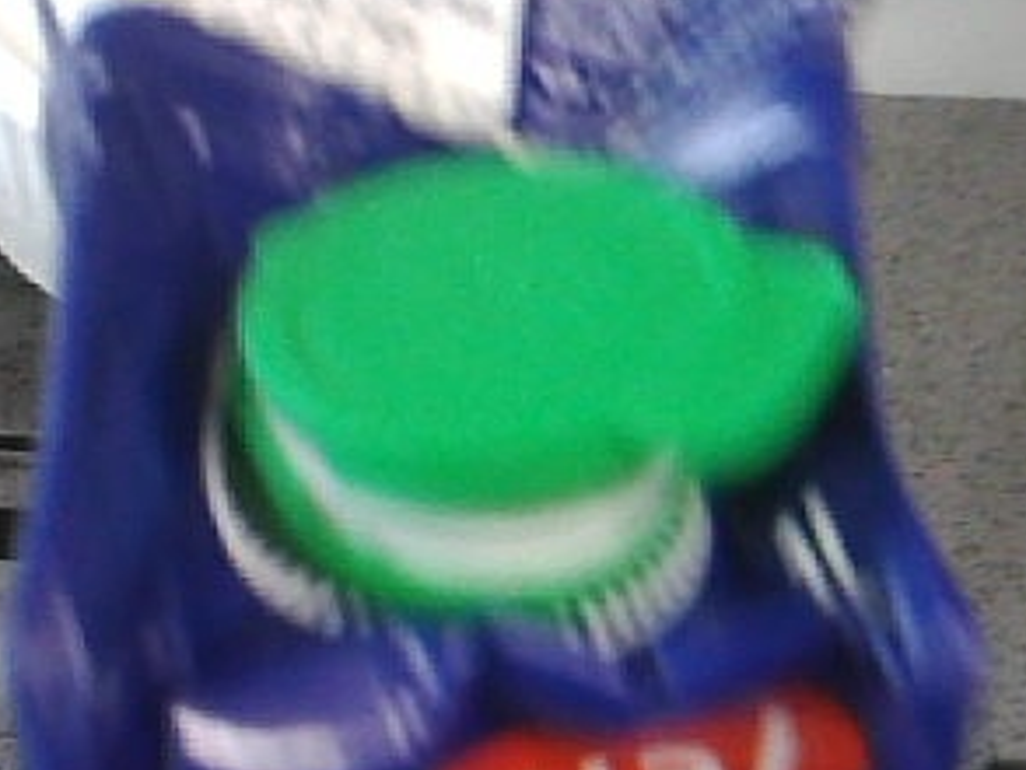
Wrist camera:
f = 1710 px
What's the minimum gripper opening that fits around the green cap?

about 3 cm

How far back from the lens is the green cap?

about 9 cm

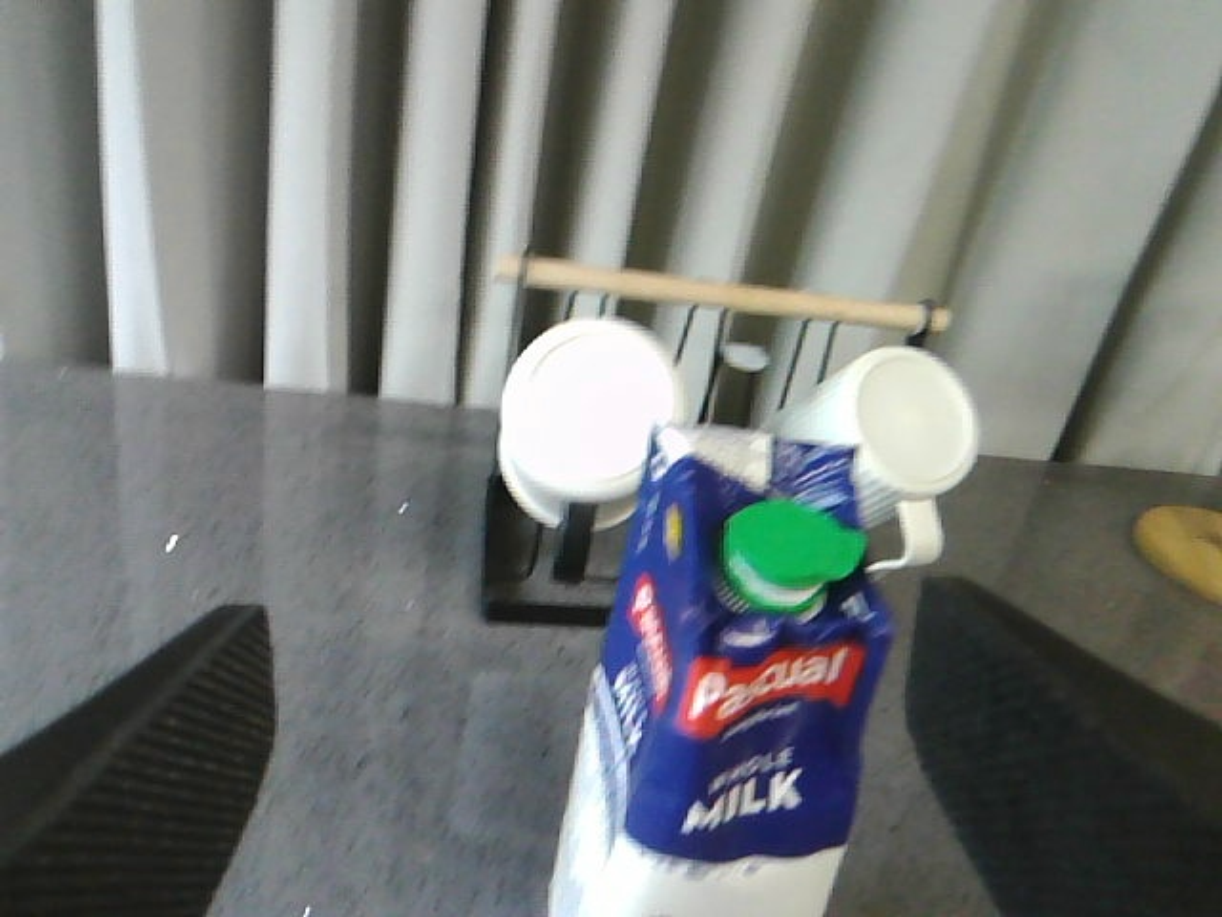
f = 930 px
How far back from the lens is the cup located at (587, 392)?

about 43 cm

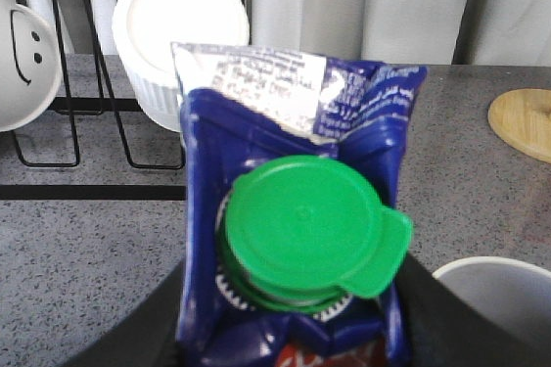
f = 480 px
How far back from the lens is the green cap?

about 8 cm

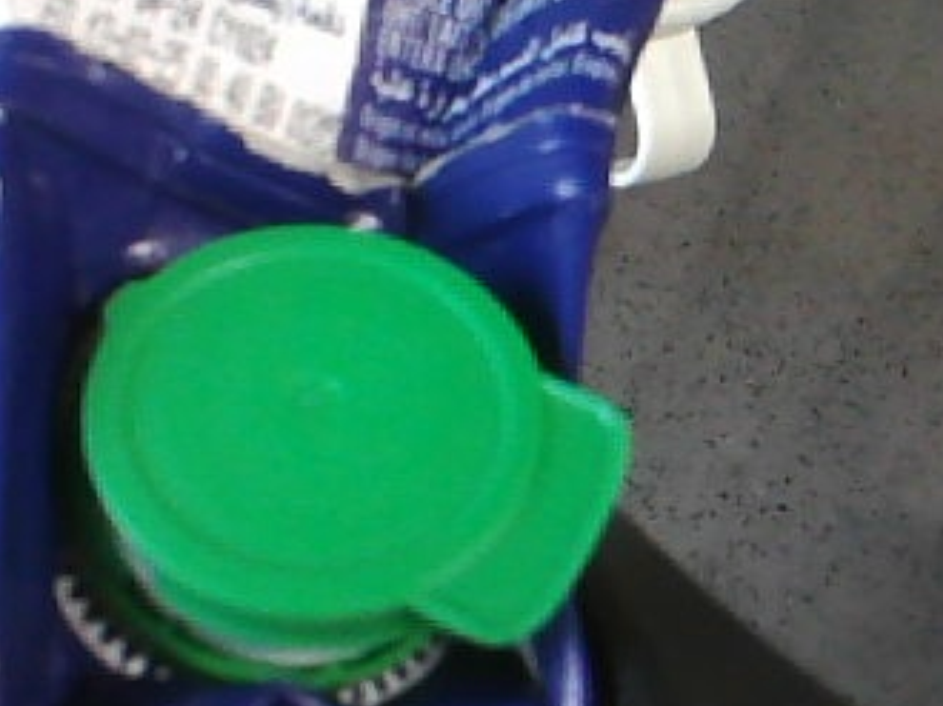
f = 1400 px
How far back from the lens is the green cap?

about 8 cm

